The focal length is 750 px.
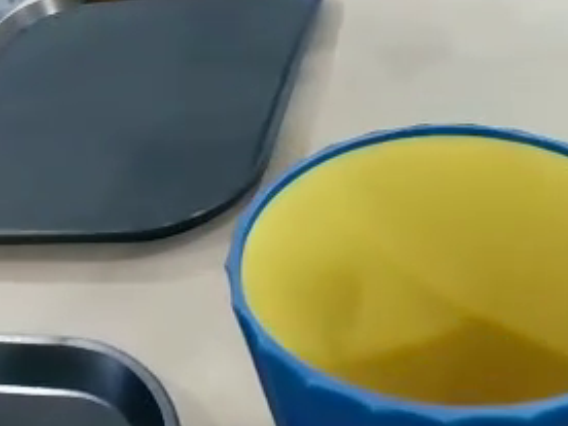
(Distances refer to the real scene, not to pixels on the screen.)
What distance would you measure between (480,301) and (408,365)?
1.01 inches

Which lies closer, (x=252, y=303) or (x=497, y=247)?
(x=252, y=303)

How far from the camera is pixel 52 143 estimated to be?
0.413 metres

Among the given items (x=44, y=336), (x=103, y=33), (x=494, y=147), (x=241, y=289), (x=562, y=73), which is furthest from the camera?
(x=103, y=33)

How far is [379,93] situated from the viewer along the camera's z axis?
0.419 metres

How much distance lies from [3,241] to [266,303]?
244 mm

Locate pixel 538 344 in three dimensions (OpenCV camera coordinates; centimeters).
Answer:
(5.9, 3.0, 16.4)

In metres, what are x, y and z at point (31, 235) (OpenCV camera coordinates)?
(-0.118, 0.009, 0.335)

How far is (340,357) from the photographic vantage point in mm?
165

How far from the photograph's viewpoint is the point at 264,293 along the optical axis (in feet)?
0.436

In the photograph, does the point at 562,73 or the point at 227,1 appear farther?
the point at 227,1

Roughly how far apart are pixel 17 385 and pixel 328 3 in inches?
15.12

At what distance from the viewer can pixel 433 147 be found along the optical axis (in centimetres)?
15.0

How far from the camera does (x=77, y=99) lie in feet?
1.494

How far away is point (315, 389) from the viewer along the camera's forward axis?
101 millimetres

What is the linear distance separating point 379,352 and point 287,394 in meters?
0.068

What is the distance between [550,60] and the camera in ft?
1.439
